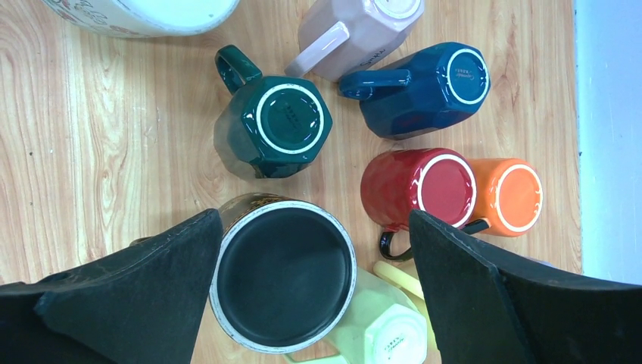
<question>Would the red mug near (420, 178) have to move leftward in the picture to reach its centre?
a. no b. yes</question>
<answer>b. yes</answer>
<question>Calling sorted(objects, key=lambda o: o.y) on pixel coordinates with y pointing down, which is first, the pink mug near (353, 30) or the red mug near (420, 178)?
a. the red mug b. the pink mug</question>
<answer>b. the pink mug</answer>
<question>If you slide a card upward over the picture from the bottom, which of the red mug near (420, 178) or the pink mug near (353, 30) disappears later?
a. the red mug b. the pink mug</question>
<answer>b. the pink mug</answer>
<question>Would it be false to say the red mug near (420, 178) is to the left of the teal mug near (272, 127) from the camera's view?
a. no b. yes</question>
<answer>b. yes</answer>
